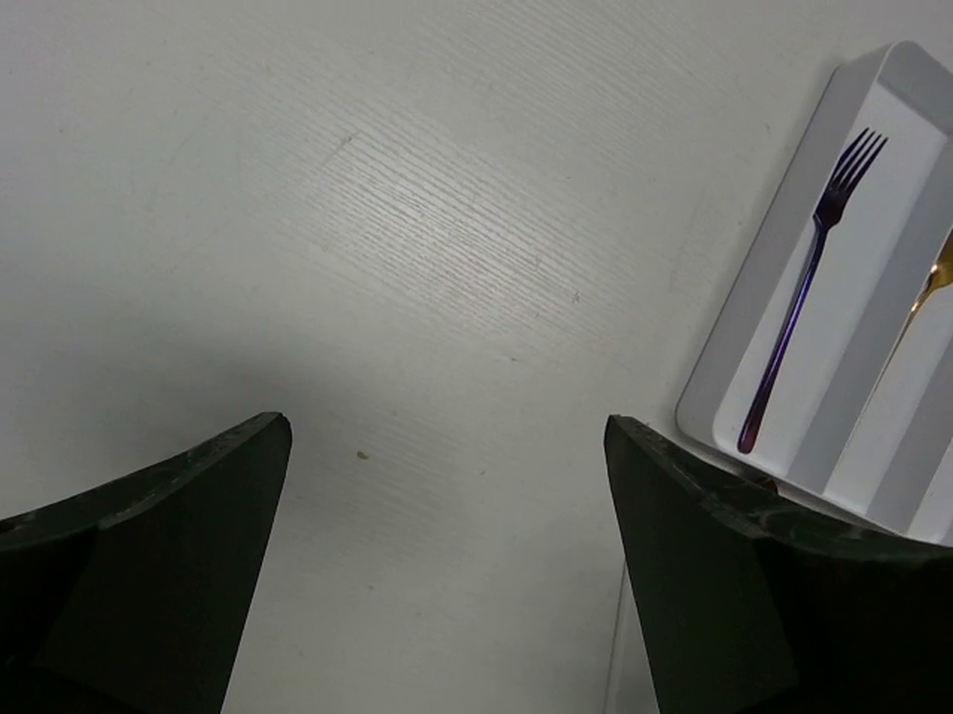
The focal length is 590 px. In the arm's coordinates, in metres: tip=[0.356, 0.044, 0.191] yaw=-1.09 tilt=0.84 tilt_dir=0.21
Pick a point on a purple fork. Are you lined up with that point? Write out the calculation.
Purple fork: at (855, 162)
Spot straight below the gripper: (366, 366)
Offset right in the image ~ 0.311 m
Offset up in the image ~ 0.127 m
Image right, in the arm's axes = (cos(yaw), sin(yaw)) = (cos(-1.09), sin(-1.09)) = (0.462, -0.887)
Image up, in the arm's axes = (-sin(yaw), cos(yaw)) = (0.887, 0.462)
Move = offset right * image right + offset up * image up = 0.311 * (0.462, -0.887) + 0.127 * (0.887, 0.462) = (0.256, -0.217) m
New position = tip + move = (0.356, 0.044) + (0.256, -0.217) = (0.612, -0.173) m
Distance to move = sqrt(0.256**2 + (-0.217)**2) = 0.336 m
Lined up (within 0.02 m)? 0.336 >= 0.02, so no
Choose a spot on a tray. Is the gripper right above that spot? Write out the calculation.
Tray: at (858, 442)
Spot straight below the gripper: (366, 366)
Offset right in the image ~ 0.340 m
Offset up in the image ~ -0.060 m
Image right, in the arm's axes = (cos(yaw), sin(yaw)) = (cos(-1.09), sin(-1.09)) = (0.462, -0.887)
Image up, in the arm's axes = (-sin(yaw), cos(yaw)) = (0.887, 0.462)
Move = offset right * image right + offset up * image up = 0.340 * (0.462, -0.887) + (-0.060) * (0.887, 0.462) = (0.104, -0.329) m
New position = tip + move = (0.356, 0.044) + (0.104, -0.329) = (0.460, -0.285) m
Distance to move = sqrt(0.104**2 + (-0.329)**2) = 0.345 m
Lined up (within 0.02 m)? 0.345 >= 0.02, so no
